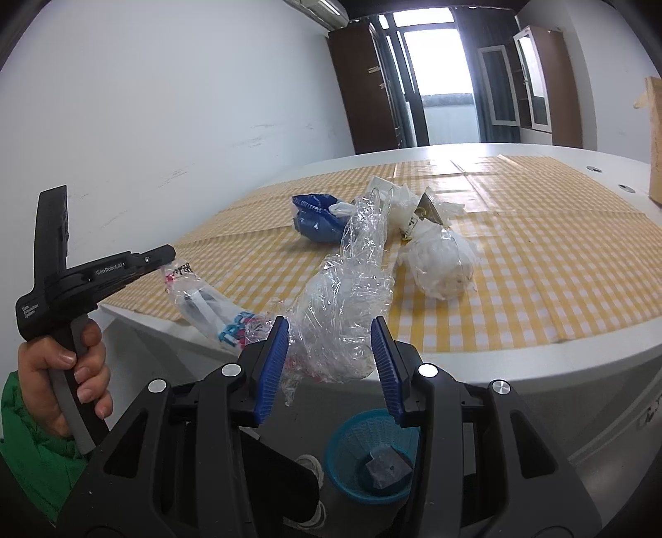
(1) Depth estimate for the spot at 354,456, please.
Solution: Maybe 62.1 centimeters.
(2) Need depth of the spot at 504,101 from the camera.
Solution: The spot at 504,101 sits about 205.9 centimeters away.
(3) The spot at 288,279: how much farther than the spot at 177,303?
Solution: by 11.5 centimeters
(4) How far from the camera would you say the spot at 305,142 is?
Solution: I'd say 149.8 centimeters.
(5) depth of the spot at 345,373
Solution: The spot at 345,373 sits about 13.4 centimeters away.
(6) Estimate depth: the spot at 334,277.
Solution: Somewhere near 15.2 centimeters.
